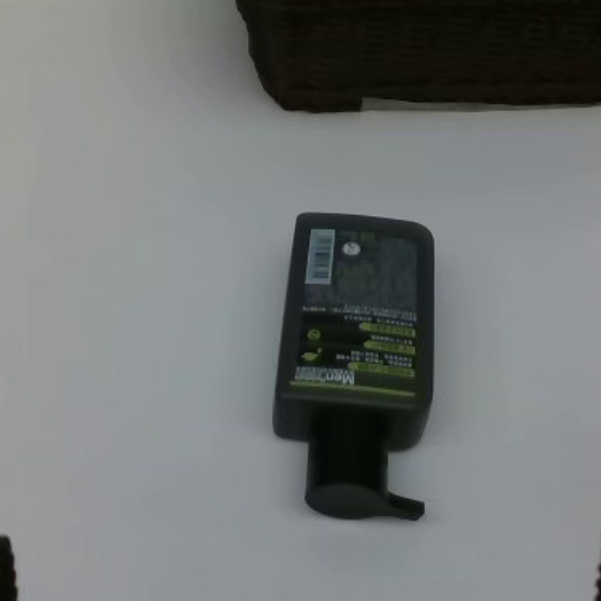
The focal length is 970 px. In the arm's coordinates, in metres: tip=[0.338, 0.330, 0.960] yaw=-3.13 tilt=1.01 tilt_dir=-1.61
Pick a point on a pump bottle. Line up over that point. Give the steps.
Pump bottle: pixel (354, 340)
Spot straight below the gripper: below the picture
Error right in the picture ≈ 0.044 m
Error up in the picture ≈ 0.176 m
Picture right, in the arm's axes = (cos(yaw), sin(yaw)) = (cos(-3.13), sin(-3.13)) = (-1.000, -0.012)
Picture up, in the arm's axes = (-sin(yaw), cos(yaw)) = (0.012, -1.000)
Move = error right × picture right + error up × picture up = 0.044 × (-1.000, -0.012) + 0.176 × (0.012, -1.000) = (-0.042, -0.177) m
New position = tip + move = (0.338, 0.330) + (-0.042, -0.177) = (0.296, 0.153) m
Length of the move = √((-0.042)² + (-0.177)²) = 0.182 m
Lined up before the move (within 0.02 m)? 0.182 ≥ 0.02, so no
